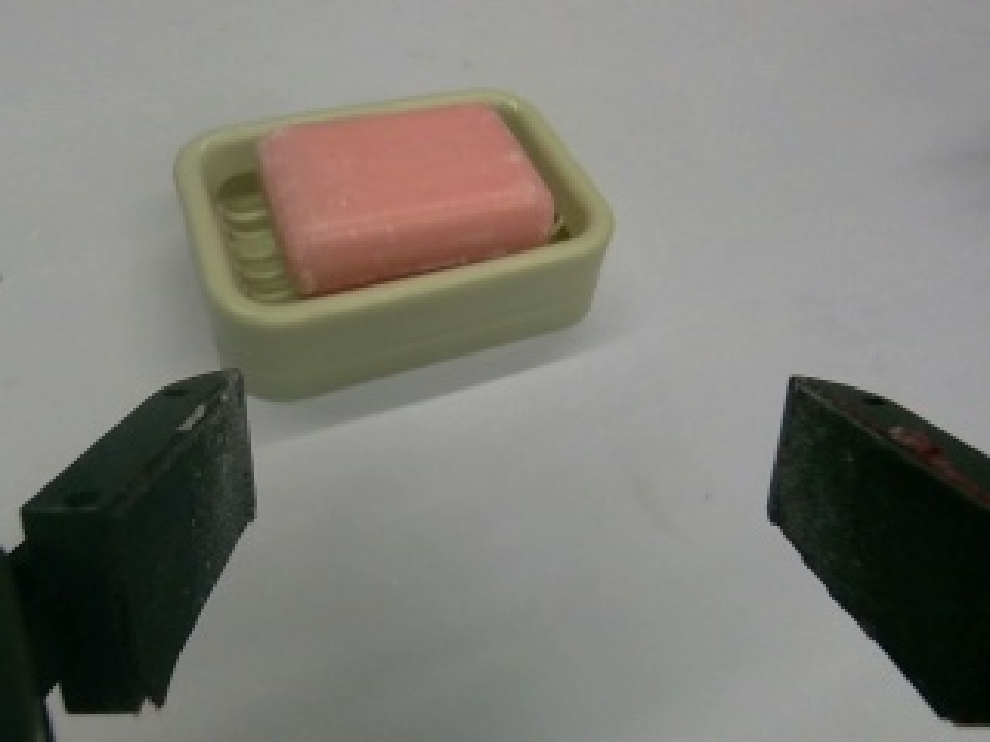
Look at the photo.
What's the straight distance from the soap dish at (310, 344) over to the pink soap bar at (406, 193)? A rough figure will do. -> My estimate is 5 cm.
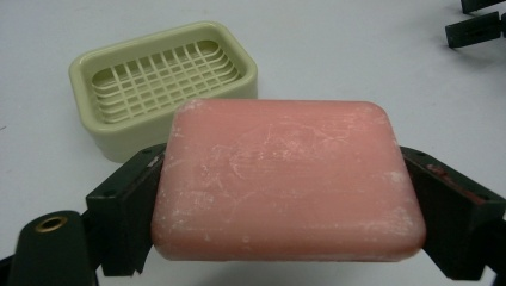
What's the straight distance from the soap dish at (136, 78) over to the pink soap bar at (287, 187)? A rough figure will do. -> My estimate is 18 cm.
